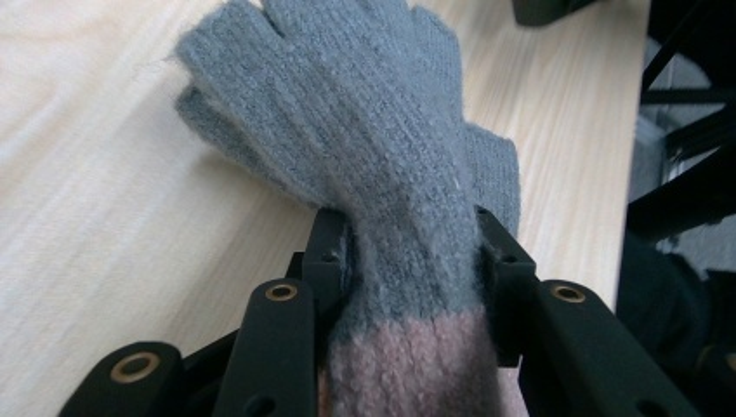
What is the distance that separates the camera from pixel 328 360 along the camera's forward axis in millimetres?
75

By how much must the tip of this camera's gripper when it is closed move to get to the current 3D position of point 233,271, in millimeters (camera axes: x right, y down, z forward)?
(-53, 14, 8)

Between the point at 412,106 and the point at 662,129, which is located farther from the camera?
the point at 662,129

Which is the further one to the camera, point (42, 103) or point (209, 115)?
point (42, 103)

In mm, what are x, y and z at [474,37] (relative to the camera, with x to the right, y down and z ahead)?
(56, -88, 193)

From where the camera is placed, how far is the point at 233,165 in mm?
131

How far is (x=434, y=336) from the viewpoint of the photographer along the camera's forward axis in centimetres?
7.2

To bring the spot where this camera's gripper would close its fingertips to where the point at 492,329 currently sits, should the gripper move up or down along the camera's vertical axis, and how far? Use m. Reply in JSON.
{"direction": "down", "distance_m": 0.018}

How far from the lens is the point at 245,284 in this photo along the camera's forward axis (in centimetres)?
12.1

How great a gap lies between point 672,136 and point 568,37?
4.448ft

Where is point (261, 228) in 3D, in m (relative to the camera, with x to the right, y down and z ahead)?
(-0.036, 0.007, 0.128)

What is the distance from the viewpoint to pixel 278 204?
13.2 centimetres

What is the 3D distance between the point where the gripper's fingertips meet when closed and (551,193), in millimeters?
100

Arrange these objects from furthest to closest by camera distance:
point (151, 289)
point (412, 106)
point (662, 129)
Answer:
point (662, 129) → point (151, 289) → point (412, 106)

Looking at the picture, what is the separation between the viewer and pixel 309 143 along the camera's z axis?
0.281 feet

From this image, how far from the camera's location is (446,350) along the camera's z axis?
0.235 feet

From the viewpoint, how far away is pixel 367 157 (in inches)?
3.23

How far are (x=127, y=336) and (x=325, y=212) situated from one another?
0.07 metres

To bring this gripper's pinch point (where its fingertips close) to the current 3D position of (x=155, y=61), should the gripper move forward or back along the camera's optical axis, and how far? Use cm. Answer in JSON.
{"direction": "forward", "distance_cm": 2.1}

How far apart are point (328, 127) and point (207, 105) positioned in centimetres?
3.2

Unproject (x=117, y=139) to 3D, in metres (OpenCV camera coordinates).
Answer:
(-0.081, -0.022, 0.121)

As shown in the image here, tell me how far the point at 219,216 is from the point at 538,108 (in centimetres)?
16.2

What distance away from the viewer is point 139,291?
111 mm

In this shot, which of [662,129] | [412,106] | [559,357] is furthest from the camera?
[662,129]

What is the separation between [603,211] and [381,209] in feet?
0.50

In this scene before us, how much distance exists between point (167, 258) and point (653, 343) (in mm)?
343

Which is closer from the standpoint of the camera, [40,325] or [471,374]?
[471,374]
